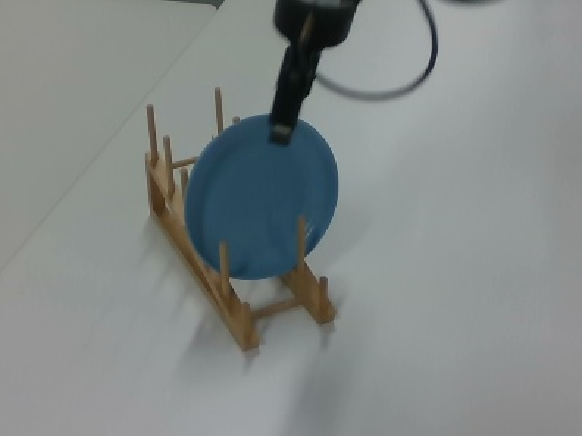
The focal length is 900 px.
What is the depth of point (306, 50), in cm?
83.5
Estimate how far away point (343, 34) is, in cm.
83.1
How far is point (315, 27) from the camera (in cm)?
81.4
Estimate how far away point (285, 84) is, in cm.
83.0
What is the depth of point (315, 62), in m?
0.864
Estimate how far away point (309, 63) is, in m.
0.844
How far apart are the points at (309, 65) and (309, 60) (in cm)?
0.4
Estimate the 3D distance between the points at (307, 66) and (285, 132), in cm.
7.5
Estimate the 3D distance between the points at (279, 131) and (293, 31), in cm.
10.8
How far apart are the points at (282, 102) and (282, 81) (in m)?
0.022
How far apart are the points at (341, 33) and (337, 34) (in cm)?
0.5
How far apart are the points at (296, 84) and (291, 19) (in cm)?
5.9
